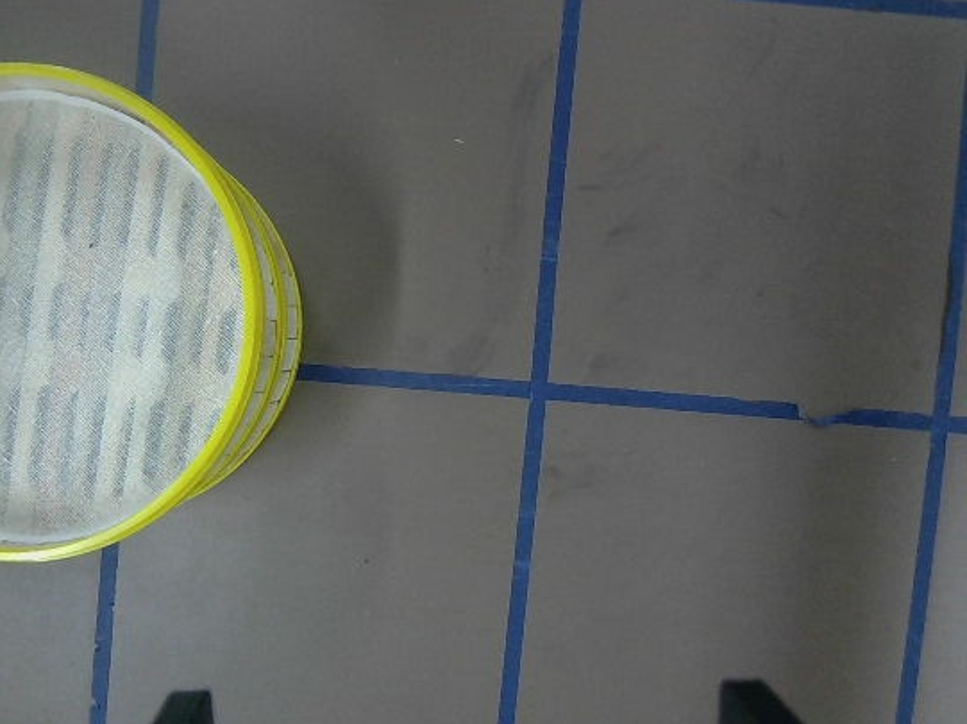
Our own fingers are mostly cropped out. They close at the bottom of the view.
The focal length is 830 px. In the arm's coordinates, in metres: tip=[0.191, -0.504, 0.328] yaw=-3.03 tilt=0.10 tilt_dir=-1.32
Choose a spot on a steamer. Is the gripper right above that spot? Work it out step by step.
Steamer: at (40, 310)
Where the gripper would land: (430, 497)
Error right in the picture ~ -0.187 m
Error up in the picture ~ 0.106 m
Picture right, in the arm's axes = (cos(yaw), sin(yaw)) = (cos(-3.03), sin(-3.03)) = (-0.994, -0.111)
Picture up, in the arm's axes = (-sin(yaw), cos(yaw)) = (0.111, -0.994)
Move = error right * picture right + error up * picture up = -0.187 * (-0.994, -0.111) + 0.106 * (0.111, -0.994) = (0.198, -0.085) m
New position = tip + move = (0.191, -0.504) + (0.198, -0.085) = (0.389, -0.589) m
Distance to move = sqrt(0.198**2 + (-0.085)**2) = 0.215 m
Lined up (within 0.02 m)? 0.215 >= 0.02, so no
